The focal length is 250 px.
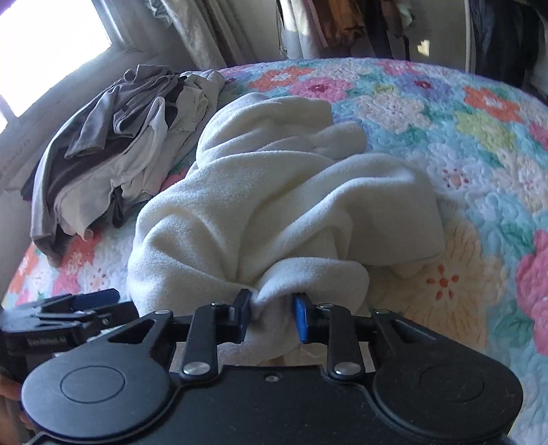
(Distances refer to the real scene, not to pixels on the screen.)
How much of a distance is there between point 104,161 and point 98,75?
98.6 cm

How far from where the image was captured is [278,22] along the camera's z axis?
3.032 ft

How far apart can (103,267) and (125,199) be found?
0.432ft

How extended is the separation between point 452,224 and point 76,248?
2.159 feet

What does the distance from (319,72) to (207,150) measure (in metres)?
0.55

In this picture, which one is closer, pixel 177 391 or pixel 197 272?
pixel 177 391

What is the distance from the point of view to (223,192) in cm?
15.7

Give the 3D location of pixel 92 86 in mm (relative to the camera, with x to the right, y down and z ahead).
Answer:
(-880, -738, 849)

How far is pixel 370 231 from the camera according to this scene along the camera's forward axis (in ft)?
0.64

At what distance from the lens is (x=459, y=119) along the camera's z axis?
0.36 meters

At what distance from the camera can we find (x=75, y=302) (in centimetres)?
21.4

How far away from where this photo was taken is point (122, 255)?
0.37 metres

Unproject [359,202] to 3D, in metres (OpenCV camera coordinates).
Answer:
(0.063, -0.026, 0.177)

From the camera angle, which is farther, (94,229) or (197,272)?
(94,229)

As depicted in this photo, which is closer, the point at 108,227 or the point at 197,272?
the point at 197,272

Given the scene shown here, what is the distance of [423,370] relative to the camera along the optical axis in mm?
51

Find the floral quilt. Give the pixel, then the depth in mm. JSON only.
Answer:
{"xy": [462, 170], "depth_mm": 288}

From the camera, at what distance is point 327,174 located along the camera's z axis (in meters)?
0.20
